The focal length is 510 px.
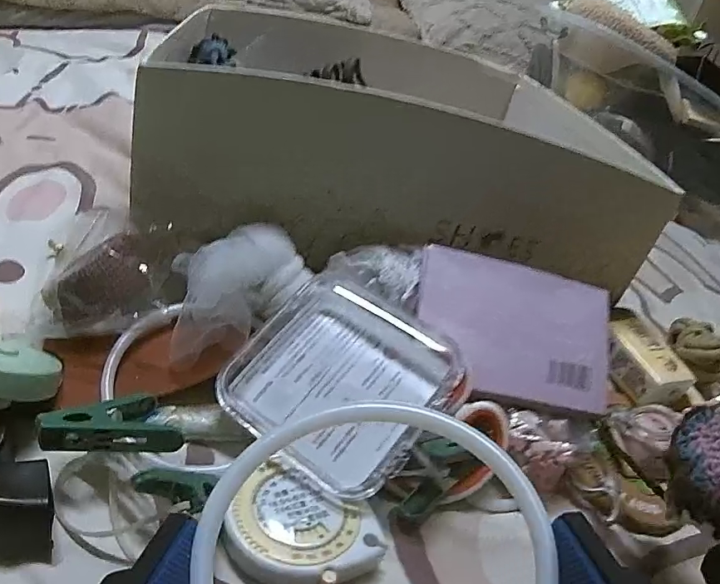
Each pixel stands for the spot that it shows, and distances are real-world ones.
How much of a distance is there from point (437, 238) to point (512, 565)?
0.541 ft

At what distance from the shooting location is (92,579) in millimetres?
130

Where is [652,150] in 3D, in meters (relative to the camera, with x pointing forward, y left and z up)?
(0.606, -0.395, 0.212)

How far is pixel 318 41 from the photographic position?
0.429m

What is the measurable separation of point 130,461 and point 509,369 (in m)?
0.160

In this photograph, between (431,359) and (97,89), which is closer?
(431,359)

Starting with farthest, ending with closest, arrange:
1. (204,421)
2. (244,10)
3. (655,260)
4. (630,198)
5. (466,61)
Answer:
(655,260), (466,61), (244,10), (630,198), (204,421)

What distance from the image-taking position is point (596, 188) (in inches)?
10.26

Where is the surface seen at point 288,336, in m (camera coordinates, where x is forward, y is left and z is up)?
(0.203, 0.029, -0.017)

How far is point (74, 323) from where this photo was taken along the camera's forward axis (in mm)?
191

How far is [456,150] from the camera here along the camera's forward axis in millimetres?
237

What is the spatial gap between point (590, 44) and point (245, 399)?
62.0 centimetres

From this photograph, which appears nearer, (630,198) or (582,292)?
(582,292)

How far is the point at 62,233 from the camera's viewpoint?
0.274 metres

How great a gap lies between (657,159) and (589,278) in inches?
17.64

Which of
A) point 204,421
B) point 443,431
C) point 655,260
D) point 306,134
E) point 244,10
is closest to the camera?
point 443,431

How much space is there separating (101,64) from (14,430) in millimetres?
539

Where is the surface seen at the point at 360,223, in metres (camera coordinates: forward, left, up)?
(0.254, 0.000, 0.034)

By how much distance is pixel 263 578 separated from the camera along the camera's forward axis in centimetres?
14.5

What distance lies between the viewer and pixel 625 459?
22.2 centimetres

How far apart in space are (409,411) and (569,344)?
135mm

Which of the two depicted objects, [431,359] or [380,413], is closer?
[380,413]

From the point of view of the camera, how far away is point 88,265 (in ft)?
0.634
